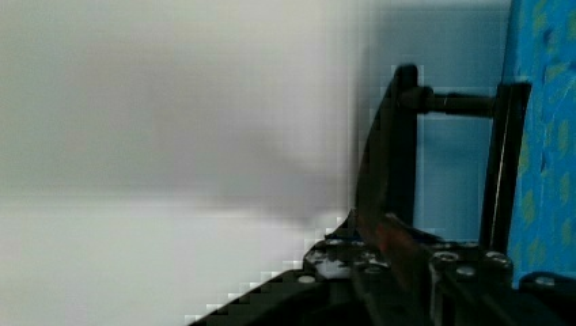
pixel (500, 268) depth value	0.119m
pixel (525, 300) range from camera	0.090m
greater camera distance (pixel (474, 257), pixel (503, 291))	pixel (474, 257)
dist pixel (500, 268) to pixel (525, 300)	0.030m
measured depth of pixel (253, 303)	0.096m
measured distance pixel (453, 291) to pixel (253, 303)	0.053m
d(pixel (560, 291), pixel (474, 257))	0.024m
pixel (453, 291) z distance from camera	0.111m
